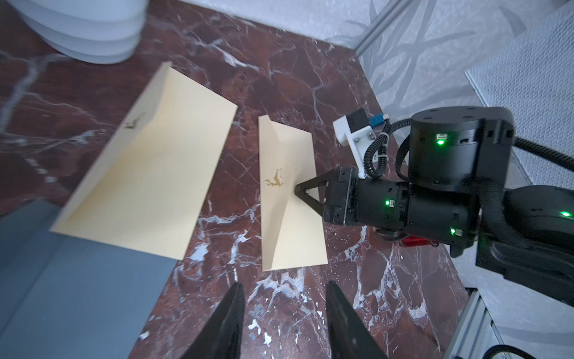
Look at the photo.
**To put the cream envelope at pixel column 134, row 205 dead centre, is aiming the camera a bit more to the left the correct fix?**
yes

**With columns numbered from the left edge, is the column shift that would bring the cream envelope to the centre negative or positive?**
positive

